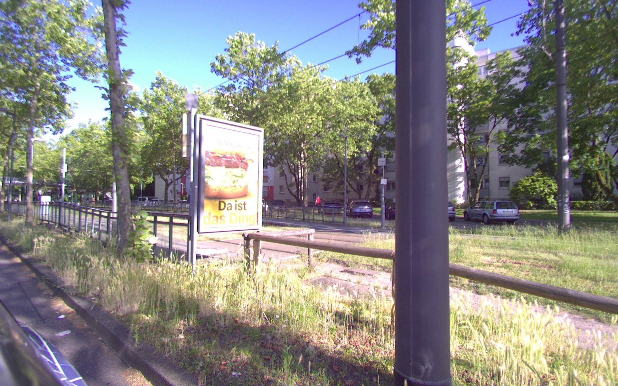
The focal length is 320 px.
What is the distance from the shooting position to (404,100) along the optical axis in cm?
203

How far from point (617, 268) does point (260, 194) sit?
22.0 ft

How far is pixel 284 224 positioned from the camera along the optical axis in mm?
16735

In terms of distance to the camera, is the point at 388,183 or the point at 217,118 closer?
the point at 217,118

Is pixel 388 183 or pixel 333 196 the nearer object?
pixel 388 183

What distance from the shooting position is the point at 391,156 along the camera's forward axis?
39048 millimetres

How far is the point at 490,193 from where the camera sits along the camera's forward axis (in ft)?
127

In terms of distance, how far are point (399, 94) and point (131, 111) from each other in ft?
16.7

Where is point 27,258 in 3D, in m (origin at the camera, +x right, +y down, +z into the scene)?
(-6.33, 1.48, 7.33)

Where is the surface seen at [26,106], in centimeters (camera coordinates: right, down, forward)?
(-1443, -430, 1668)

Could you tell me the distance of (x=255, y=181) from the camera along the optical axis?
244 inches

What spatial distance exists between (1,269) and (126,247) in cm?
245

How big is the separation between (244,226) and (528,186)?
35.5 m

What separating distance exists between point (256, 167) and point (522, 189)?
34945 millimetres

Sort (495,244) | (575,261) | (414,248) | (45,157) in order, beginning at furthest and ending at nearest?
(45,157)
(495,244)
(414,248)
(575,261)

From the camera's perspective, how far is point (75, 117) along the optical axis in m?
24.3

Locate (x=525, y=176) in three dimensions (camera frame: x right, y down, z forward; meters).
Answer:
(25.25, -1.77, 36.60)

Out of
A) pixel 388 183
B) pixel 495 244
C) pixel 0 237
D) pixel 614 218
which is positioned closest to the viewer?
pixel 495 244

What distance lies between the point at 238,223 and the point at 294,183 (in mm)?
45638

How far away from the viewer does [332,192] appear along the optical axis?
52072mm

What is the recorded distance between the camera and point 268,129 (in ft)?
85.6

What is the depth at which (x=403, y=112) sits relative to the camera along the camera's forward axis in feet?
6.67

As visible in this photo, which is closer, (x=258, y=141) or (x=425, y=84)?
(x=425, y=84)
